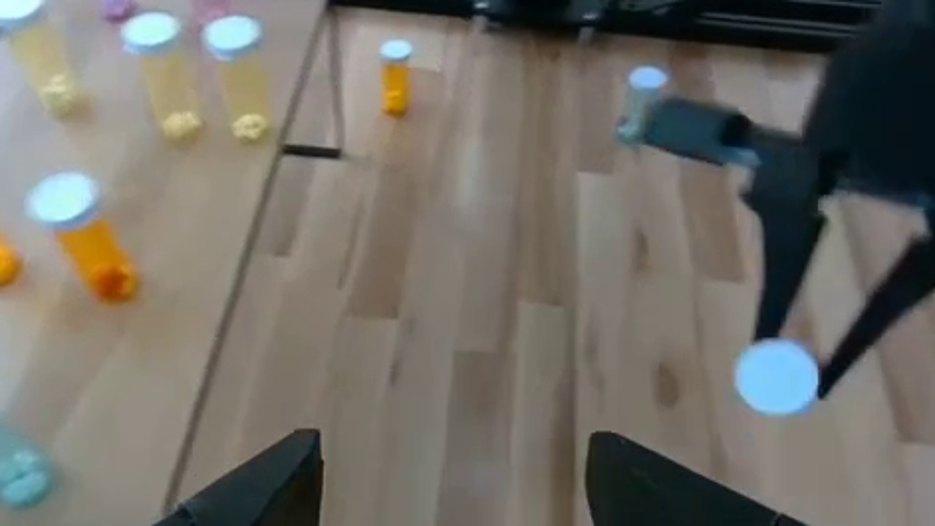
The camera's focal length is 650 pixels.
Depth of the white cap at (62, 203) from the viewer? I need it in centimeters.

25.4 cm

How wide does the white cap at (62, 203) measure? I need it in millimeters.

29 mm

